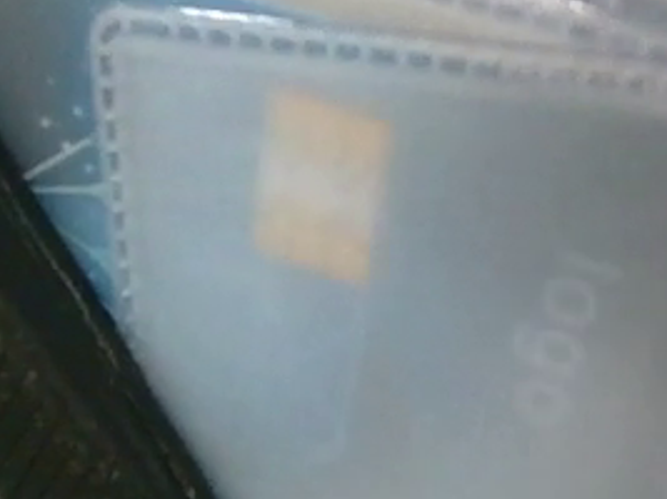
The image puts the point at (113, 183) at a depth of 3 inches.
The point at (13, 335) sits 3 inches from the camera.
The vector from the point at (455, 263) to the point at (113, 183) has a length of 1 inch.
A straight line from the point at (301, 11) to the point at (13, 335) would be 1 inch long.
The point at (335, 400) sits 3 inches from the camera.
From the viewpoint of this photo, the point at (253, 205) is 3 inches away.
